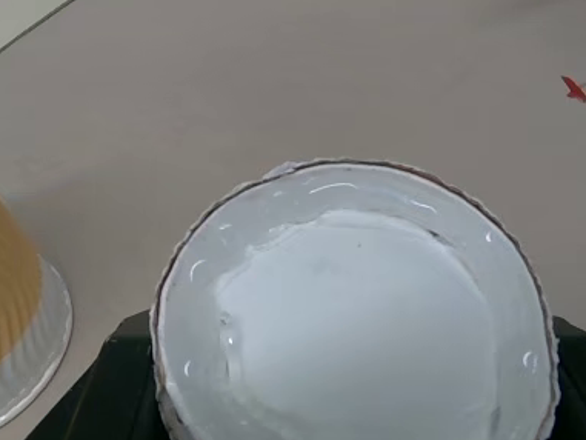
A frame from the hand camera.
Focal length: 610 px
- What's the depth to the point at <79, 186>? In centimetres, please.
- 19.9 cm
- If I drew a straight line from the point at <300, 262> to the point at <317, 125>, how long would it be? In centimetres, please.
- 14.8 cm
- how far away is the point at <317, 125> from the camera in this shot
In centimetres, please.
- 21.9 cm
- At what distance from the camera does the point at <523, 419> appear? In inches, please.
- 2.5 in
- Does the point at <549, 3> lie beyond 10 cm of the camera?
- yes
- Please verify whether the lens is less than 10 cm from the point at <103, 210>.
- no
